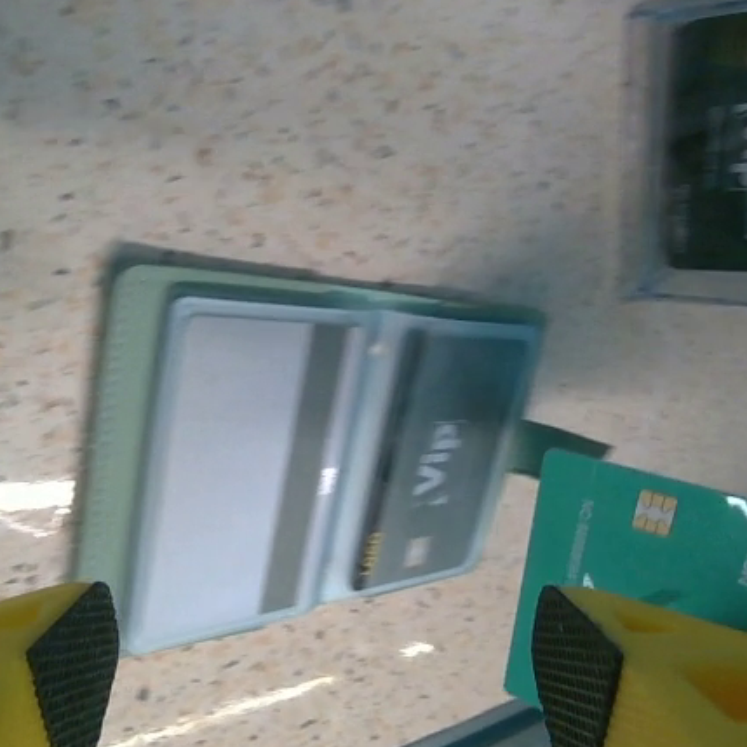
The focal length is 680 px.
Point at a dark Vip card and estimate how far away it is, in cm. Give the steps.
Pixel: (457, 389)
Opposite edges: (412, 579), (468, 336)
Size in the image = √((468 - 412)² + (579 - 336)²) = 249 px
Physical size ≈ 8.6 cm
Distance from the camera = focal length · physical size / size in the image = 680 · 8.6 / 249 = 23.5 cm
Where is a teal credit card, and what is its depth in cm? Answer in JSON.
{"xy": [692, 549], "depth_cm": 15.8}
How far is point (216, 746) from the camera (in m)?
0.22
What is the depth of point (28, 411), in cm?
15.0
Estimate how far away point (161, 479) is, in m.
0.16
